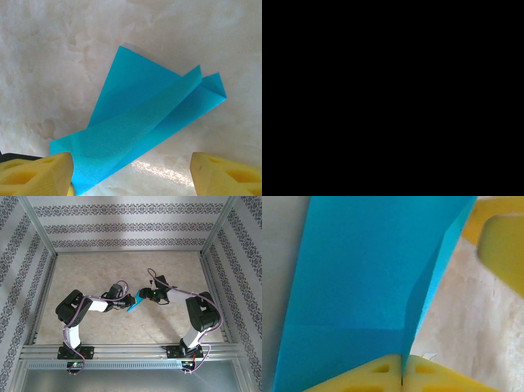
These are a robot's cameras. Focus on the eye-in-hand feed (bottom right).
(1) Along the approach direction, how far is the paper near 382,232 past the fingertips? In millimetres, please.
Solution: About 50mm.
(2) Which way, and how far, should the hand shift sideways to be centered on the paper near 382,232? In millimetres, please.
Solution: Left: 9mm.
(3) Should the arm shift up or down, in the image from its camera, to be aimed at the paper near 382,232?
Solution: Up.
